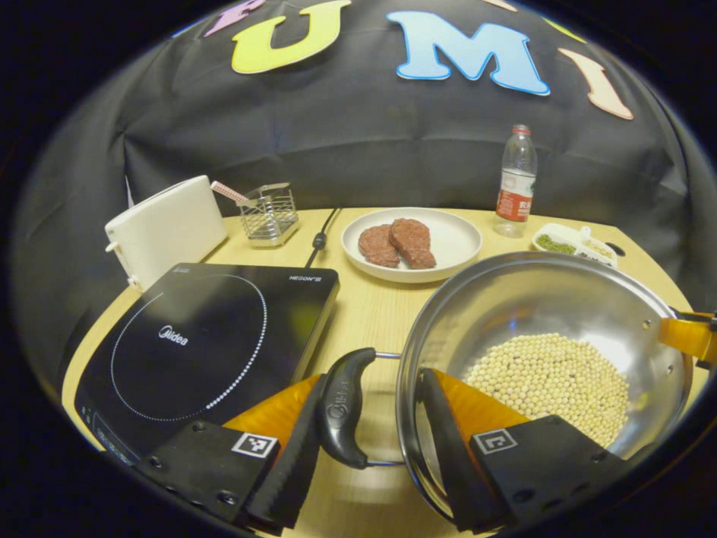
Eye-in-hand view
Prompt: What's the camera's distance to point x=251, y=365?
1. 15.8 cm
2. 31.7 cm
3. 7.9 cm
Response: 1

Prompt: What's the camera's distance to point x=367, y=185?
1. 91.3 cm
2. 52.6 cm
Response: 2

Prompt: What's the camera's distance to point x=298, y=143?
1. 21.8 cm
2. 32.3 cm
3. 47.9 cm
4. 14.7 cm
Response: 3

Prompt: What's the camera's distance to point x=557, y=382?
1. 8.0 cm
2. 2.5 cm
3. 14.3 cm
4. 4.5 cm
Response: 3

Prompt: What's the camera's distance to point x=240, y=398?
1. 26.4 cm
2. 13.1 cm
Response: 2

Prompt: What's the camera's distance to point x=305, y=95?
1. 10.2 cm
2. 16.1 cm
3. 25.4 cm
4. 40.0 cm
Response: 4

